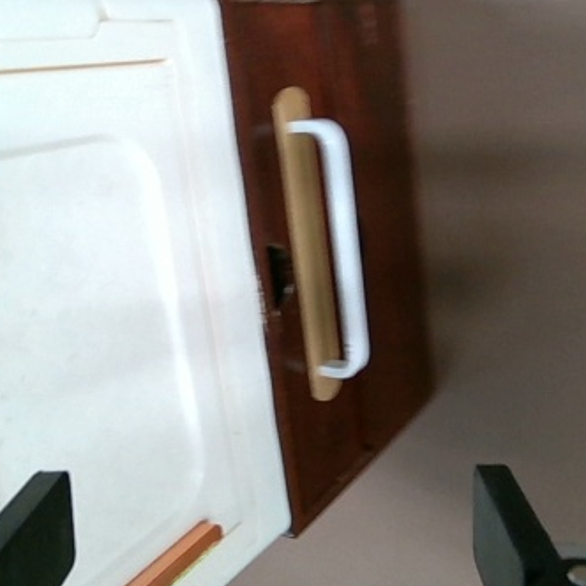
Counting objects from the left edge of the photo, would the tan strip at [156, 579] be counted before the white handle at [327, 133]?
yes
Which way should the camera pan to push the tan strip at [156, 579] further from the centre of the view, right or left?
right
Counting pixel rows from the top of the image, which of the white handle at [327, 133] or the tan strip at [156, 579] has the lower row index?
the white handle
